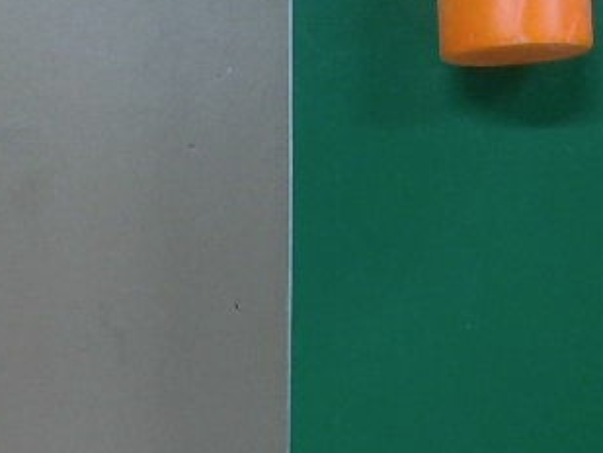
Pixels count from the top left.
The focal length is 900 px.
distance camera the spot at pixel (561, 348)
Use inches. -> ~11.6 inches
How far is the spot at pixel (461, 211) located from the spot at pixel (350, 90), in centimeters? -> ~5.3 centimeters
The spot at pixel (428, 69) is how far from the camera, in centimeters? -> ~29.5 centimeters
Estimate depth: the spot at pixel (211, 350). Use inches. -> ~15.0 inches
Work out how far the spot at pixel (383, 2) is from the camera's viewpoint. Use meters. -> ~0.295 meters
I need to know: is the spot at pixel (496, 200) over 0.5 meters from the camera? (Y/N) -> N
